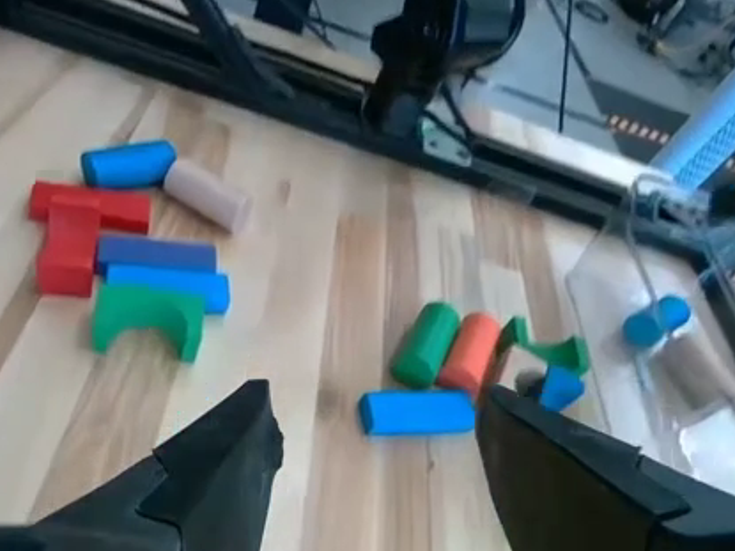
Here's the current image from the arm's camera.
Input: Determine the axial distance between the fingertips and the green cylinder.
A. 10 in
B. 7 in
Output: A
Input: What lateral correction lines the TCP up with the orange-red block at (x=473, y=346)?
A. left 3 in
B. right 3 in
Output: B
Input: In order to align with the green cylinder, should the arm translate left or right?
A. right
B. left
Output: A
Input: How much does the wrist need to advance for the fingertips to be even with the orange-red block at (x=473, y=346)?
A. 10 in
B. 21 in
C. 41 in
D. 81 in
Output: A
